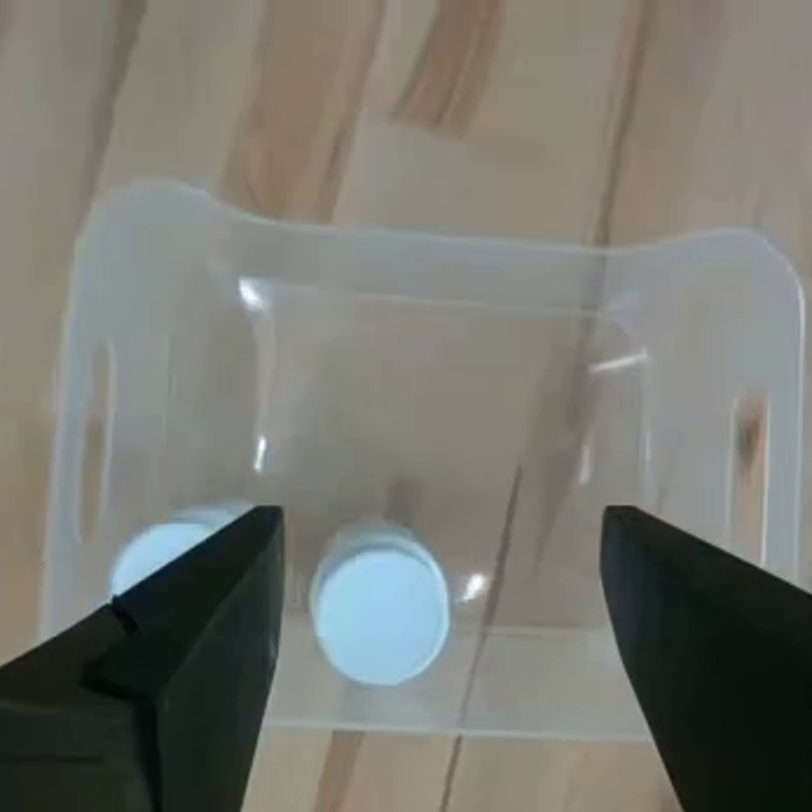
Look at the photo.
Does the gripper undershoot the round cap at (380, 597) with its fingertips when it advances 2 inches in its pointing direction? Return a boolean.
True
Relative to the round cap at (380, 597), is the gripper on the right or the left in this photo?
Right
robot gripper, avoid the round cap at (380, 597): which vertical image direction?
Up
